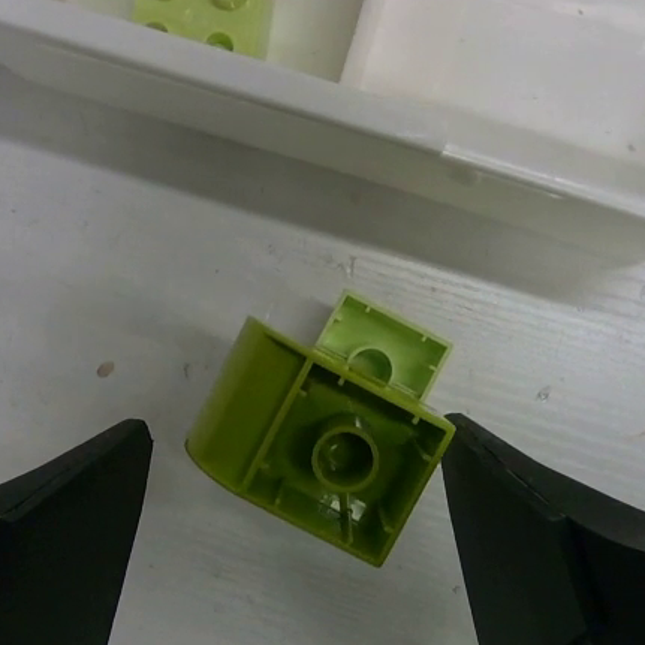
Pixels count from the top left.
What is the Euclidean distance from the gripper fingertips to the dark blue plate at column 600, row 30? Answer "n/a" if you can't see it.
n/a
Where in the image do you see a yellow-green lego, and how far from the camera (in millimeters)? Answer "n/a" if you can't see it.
column 319, row 439, 114 mm
